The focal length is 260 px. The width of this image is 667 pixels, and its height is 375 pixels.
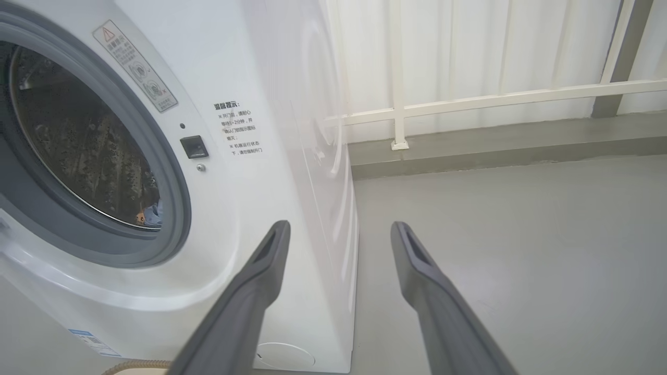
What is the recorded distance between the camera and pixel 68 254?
37.4 centimetres

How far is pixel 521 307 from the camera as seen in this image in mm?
498

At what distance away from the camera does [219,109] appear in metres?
0.207

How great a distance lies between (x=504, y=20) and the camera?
80.6cm

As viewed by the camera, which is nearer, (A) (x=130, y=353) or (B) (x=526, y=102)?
(A) (x=130, y=353)

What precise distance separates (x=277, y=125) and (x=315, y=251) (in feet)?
0.486

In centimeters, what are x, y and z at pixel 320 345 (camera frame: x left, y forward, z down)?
(1.9, 38.4, 23.6)

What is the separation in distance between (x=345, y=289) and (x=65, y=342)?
765 mm

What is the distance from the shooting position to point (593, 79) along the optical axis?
877 millimetres

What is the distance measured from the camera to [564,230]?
64.5 cm

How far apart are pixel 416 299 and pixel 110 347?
2.274 feet

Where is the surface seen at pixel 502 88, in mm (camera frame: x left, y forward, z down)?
(-613, 910, -362)

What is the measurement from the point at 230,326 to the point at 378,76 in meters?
0.993

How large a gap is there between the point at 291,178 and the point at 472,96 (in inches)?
37.99

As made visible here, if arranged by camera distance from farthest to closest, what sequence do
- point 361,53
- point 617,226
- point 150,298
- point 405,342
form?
point 361,53
point 617,226
point 405,342
point 150,298

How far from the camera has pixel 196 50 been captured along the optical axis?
185 millimetres

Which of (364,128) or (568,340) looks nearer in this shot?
(568,340)

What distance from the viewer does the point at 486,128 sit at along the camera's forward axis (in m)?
1.059

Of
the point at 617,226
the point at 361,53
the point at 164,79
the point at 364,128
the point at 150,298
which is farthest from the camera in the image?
the point at 364,128

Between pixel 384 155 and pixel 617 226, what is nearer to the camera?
pixel 617 226

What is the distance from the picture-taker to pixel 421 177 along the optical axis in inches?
38.08

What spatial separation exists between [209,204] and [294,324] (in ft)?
0.680

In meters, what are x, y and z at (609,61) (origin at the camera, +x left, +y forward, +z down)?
(-0.971, 0.837, -0.448)
